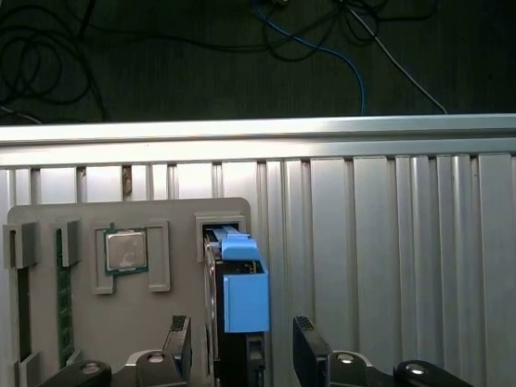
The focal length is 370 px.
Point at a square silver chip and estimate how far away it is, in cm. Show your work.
Location: (126, 244)
Opposite edges: (126, 230), (126, 271)
Apparent span = 271 - 230 = 41 px
Real span ~ 3.4 cm
Depth = focal length * real span / apparent span = 370 * 3.4 / 41 = 30.7 cm
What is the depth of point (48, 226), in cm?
30.7
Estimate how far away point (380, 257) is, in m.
0.331
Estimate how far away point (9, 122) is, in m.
1.134
